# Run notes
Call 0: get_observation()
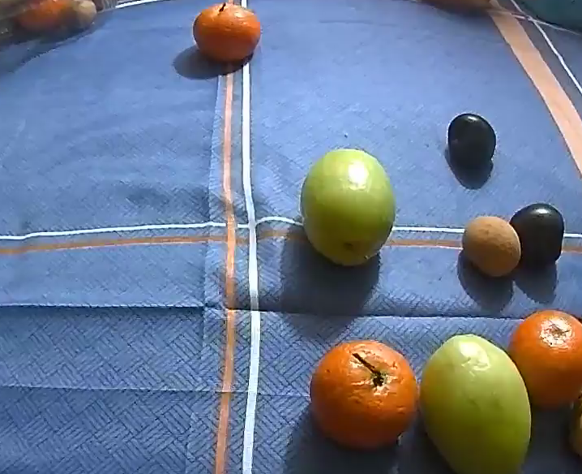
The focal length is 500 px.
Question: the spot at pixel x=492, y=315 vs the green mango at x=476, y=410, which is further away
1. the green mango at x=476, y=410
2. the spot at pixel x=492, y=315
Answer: 2.

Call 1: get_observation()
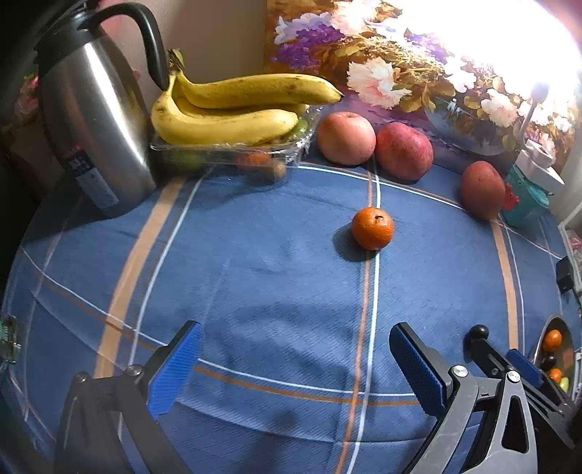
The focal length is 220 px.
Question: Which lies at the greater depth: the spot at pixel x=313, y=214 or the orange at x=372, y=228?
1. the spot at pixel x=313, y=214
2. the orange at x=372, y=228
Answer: 1.

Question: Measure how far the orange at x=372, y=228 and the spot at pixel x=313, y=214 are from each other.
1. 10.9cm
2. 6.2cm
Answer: 2.

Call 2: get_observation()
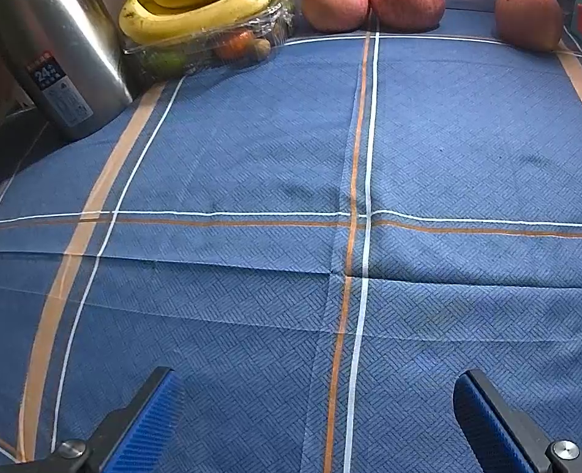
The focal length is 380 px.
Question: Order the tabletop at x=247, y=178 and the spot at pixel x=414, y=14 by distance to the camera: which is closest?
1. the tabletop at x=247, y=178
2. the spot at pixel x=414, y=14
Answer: 1.

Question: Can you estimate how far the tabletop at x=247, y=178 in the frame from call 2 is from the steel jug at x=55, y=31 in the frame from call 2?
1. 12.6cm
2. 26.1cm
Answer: 2.

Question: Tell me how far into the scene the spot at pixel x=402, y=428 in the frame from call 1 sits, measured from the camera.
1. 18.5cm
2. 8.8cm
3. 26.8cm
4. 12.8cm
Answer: 4.

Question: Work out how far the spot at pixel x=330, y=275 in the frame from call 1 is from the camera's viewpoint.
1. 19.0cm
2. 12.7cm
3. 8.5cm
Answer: 1.

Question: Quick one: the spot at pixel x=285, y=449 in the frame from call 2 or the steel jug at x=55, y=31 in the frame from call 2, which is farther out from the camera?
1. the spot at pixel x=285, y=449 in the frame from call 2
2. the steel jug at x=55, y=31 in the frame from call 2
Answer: 2.

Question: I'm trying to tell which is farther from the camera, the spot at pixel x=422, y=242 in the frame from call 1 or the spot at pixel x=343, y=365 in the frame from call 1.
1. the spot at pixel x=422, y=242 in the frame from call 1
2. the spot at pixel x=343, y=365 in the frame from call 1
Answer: 1.

